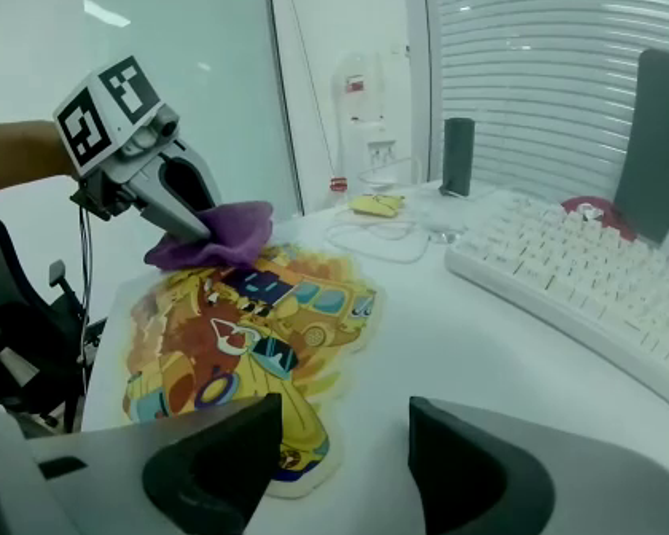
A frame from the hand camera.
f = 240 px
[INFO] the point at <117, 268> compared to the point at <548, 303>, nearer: The point at <548, 303>
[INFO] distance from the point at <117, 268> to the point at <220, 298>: 137.5 centimeters
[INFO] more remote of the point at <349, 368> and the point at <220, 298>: The point at <220, 298>
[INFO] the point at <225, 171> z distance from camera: 113.9 centimeters
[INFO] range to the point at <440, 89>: 42.4 centimeters
